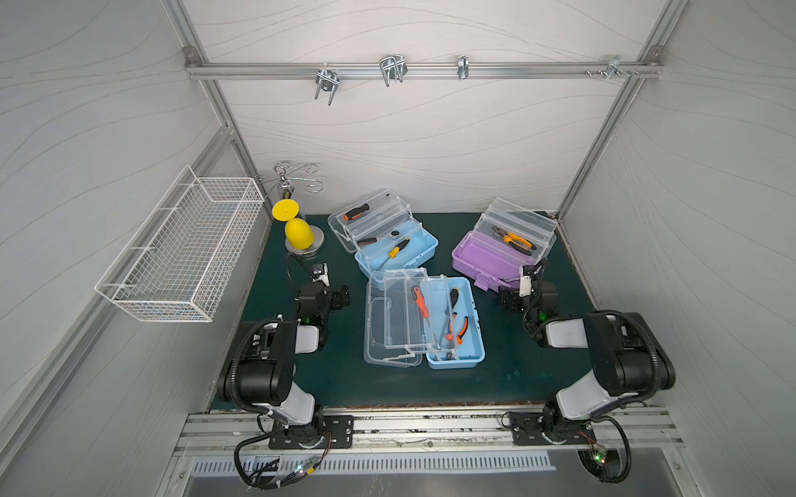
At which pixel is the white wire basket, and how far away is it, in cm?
(188, 260), 70.0 cm
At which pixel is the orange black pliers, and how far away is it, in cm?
(517, 242), 105.8 cm
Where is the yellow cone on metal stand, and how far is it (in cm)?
(302, 239), 97.1 cm
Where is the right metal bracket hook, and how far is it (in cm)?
(615, 66), 78.5 cm
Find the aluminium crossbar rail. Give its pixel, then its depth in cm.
(194, 69), 77.8 cm
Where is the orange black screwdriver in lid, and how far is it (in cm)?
(355, 213), 103.5 cm
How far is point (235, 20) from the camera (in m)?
0.759
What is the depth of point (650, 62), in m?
0.798
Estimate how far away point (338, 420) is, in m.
0.760
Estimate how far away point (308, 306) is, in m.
0.726
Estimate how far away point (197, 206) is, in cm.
77.2
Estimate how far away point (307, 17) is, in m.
0.748
